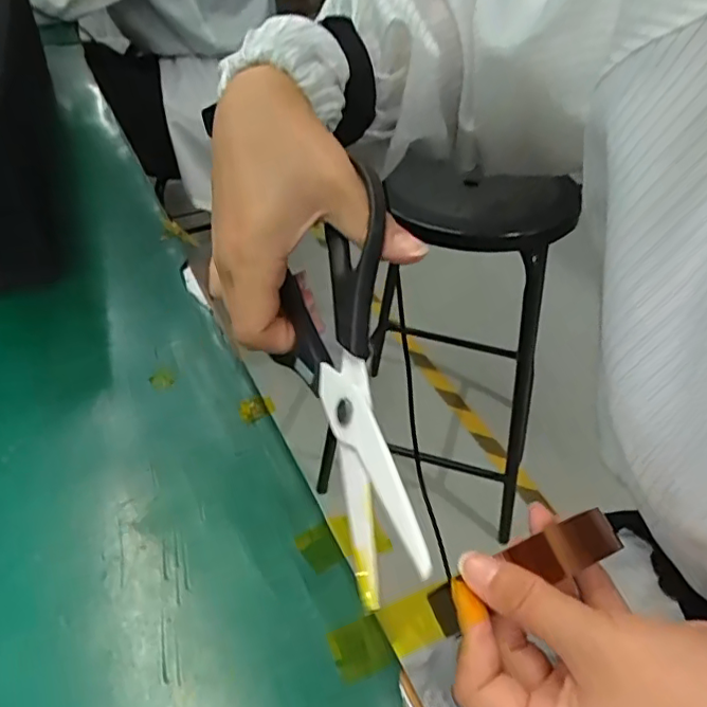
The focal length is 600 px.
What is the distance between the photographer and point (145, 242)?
1.459ft

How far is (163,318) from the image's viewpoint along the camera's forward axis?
376 mm

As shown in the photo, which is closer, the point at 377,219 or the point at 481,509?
the point at 377,219

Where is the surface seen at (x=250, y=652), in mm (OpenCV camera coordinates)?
(-38, 110, 222)

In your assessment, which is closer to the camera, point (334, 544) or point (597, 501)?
point (334, 544)

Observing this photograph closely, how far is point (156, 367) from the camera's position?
0.337 meters

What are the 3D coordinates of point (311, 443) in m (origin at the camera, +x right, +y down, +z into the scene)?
(-0.085, 0.183, 1.223)

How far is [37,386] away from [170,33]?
1.062 m

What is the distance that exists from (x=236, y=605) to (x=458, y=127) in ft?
1.000

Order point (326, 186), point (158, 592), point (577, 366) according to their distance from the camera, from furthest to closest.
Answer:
point (577, 366) > point (326, 186) > point (158, 592)

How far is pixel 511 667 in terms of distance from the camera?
0.248 meters

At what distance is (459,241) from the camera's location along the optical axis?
2.552ft

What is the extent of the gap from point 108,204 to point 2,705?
1.204ft

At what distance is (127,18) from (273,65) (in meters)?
1.006

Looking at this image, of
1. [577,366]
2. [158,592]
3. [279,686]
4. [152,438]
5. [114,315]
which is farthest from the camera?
[577,366]

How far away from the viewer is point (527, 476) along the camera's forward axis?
1119 millimetres

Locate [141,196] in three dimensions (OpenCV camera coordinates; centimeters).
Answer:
(-16.7, -12.4, 47.5)

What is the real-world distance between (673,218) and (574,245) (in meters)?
0.743

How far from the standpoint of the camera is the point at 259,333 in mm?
284

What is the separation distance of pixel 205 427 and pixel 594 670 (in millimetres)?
200

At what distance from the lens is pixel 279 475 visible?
282 mm

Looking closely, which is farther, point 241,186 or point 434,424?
point 434,424

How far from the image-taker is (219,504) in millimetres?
269
